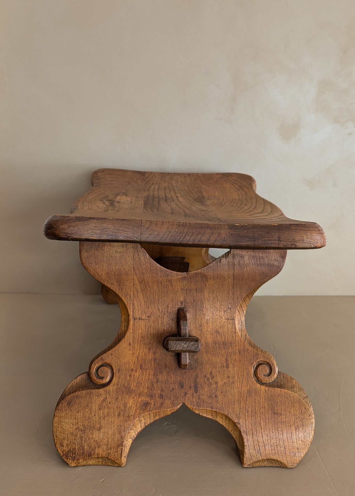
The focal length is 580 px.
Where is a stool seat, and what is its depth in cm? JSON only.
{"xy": [181, 212], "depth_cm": 97.3}
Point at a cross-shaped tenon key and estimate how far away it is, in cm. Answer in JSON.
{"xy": [182, 341], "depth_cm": 81.9}
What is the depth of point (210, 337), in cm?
86.0
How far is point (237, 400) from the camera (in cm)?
85.3
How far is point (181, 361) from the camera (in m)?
0.83
